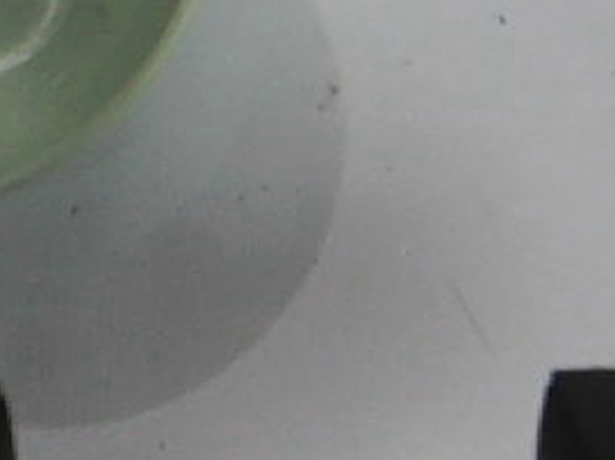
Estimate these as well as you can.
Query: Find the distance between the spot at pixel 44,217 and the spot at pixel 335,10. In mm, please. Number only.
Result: 88
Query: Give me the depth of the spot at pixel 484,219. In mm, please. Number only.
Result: 268
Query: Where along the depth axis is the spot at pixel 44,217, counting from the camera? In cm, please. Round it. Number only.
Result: 27
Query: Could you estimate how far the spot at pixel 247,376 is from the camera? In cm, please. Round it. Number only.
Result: 26
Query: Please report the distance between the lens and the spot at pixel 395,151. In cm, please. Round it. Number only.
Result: 27
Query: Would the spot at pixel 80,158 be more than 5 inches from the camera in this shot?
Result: Yes.
